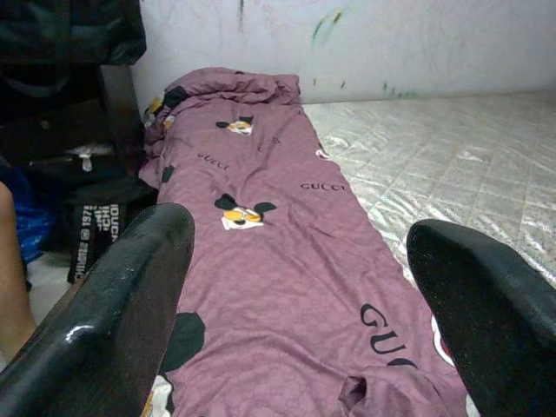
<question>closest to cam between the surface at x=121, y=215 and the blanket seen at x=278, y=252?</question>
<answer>the blanket seen at x=278, y=252</answer>
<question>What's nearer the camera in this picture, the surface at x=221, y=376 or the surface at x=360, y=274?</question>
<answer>the surface at x=221, y=376</answer>
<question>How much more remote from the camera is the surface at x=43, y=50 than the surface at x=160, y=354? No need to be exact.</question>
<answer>28 in</answer>
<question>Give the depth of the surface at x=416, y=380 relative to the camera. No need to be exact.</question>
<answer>15 in</answer>
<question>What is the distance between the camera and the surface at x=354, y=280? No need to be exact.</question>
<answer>23 in</answer>
